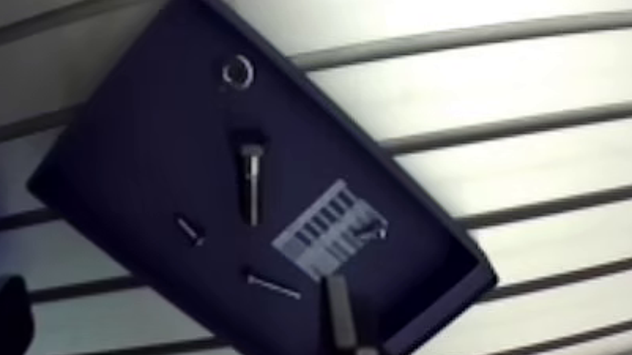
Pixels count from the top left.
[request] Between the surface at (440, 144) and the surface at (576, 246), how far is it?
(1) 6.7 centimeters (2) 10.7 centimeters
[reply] (2) 10.7 centimeters
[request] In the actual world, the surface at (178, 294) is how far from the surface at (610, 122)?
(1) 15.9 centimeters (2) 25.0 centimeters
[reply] (2) 25.0 centimeters
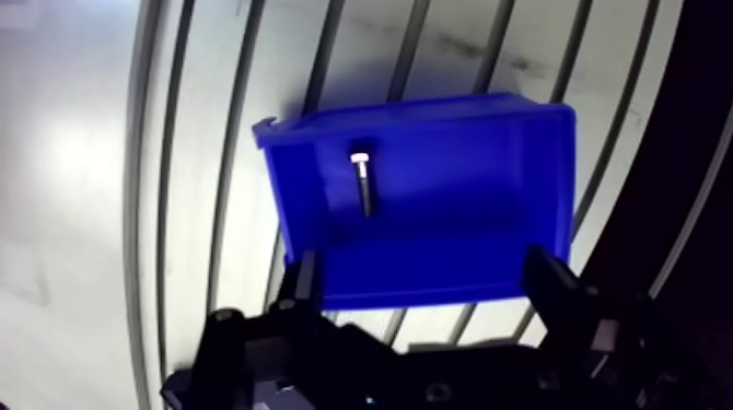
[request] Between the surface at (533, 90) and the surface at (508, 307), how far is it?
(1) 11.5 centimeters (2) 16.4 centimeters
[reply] (2) 16.4 centimeters
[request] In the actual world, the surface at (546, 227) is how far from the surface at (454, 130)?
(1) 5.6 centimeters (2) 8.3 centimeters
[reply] (2) 8.3 centimeters
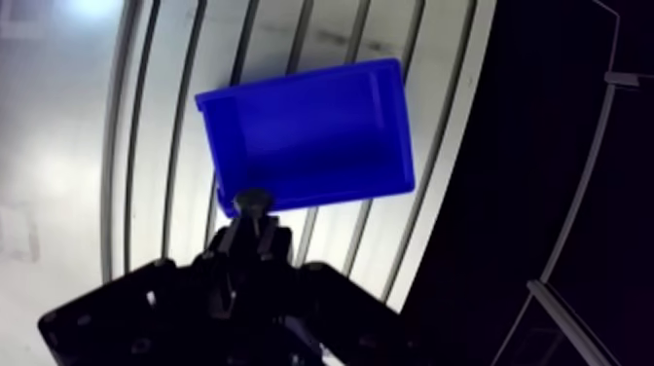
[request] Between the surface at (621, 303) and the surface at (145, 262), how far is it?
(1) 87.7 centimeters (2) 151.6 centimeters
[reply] (2) 151.6 centimeters
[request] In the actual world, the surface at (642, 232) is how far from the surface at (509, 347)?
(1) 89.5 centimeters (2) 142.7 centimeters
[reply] (1) 89.5 centimeters
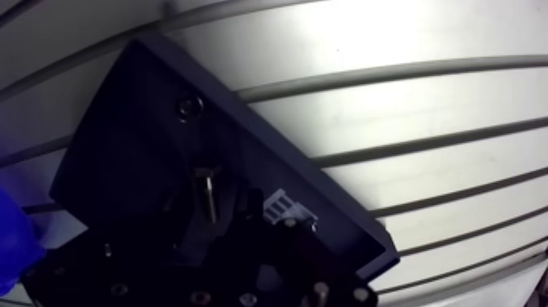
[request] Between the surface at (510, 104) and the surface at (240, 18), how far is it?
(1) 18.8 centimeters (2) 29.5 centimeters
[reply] (1) 18.8 centimeters
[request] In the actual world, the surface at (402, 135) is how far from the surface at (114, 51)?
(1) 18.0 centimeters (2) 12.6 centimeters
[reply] (1) 18.0 centimeters
